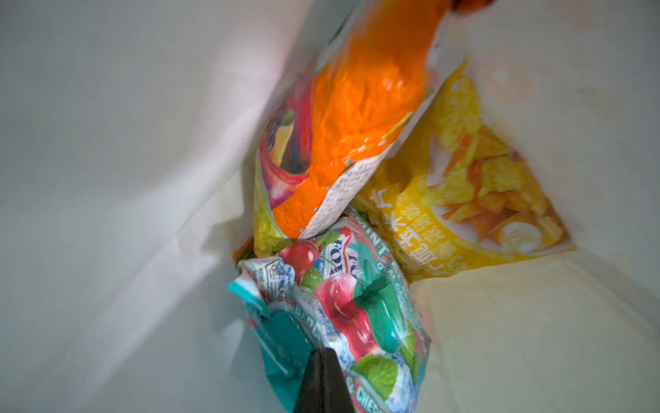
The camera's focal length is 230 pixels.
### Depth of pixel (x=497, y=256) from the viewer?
0.166 m

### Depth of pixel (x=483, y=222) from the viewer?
0.157 m

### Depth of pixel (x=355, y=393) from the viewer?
0.111 m

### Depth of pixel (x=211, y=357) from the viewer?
0.129 m

